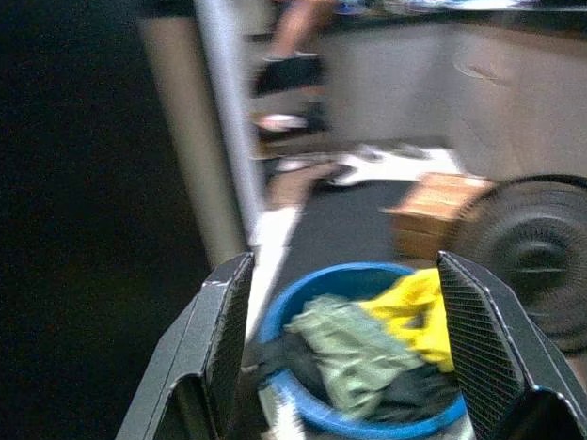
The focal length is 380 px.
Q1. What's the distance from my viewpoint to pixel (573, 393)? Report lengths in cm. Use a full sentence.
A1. Looking through the camera, pixel (573, 393) is about 6 cm away.

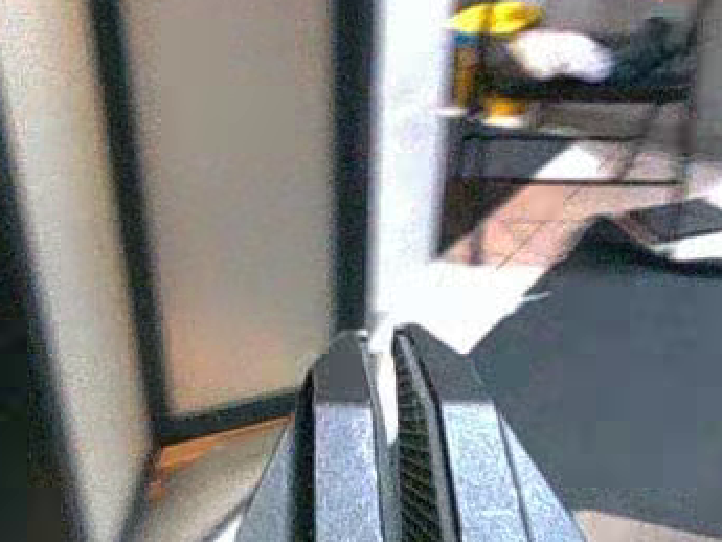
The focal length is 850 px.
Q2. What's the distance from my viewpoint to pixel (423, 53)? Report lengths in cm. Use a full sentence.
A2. Looking through the camera, pixel (423, 53) is about 125 cm away.

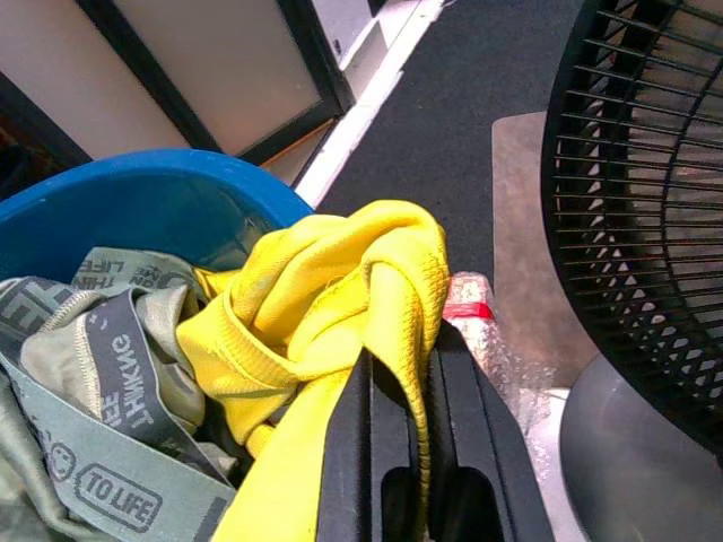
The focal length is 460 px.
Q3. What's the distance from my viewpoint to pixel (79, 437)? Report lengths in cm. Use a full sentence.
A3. Looking through the camera, pixel (79, 437) is about 18 cm away.

